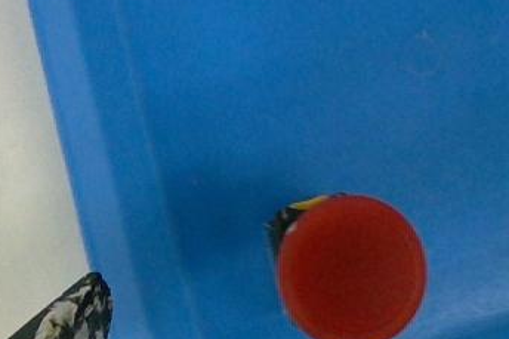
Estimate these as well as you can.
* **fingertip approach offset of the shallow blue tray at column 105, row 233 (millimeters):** 75
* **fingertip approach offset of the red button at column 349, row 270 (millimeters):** 40
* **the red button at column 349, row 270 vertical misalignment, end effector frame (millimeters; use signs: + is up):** -29
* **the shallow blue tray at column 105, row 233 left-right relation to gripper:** left
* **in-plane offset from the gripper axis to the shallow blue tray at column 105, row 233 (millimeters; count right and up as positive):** -72, -45
